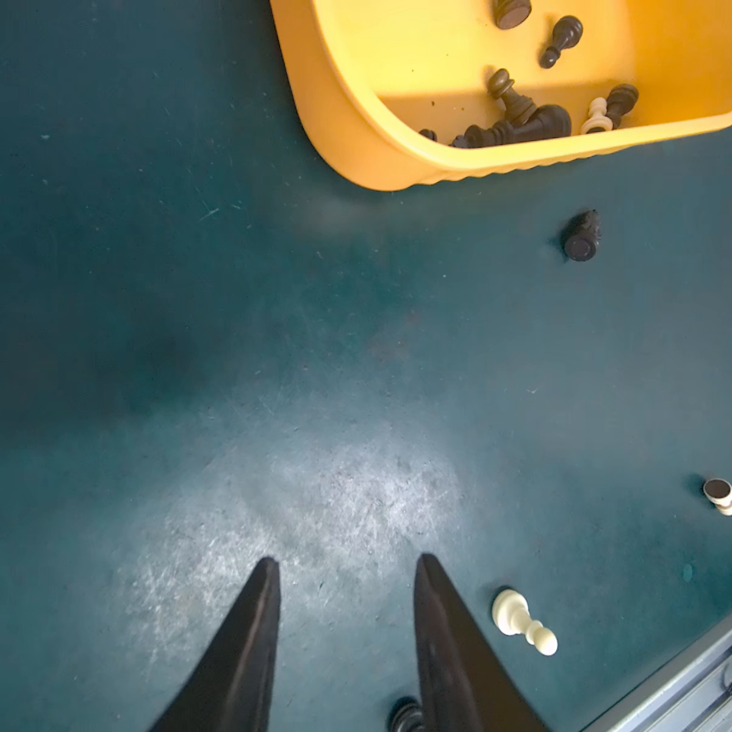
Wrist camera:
Which way should I jog the tool to line it up with the small cream-white plastic pawn seen at [511, 608], left or right?
Right
how far to the shallow yellow-orange plastic tub seen at [389, 64] from gripper tips in each direction
Right by 0.8 in, up by 4.6 in, forward by 6.6 in
Please report the up or down distance, in the wrist camera image, between the gripper's pointing line and the small cream-white plastic pawn seen at [511, 608].
Down by 5.0 in
Going 6.2 in along the direction the fingers point: short of the small cream-white plastic pawn seen at [511, 608] still? (Y/N)
N
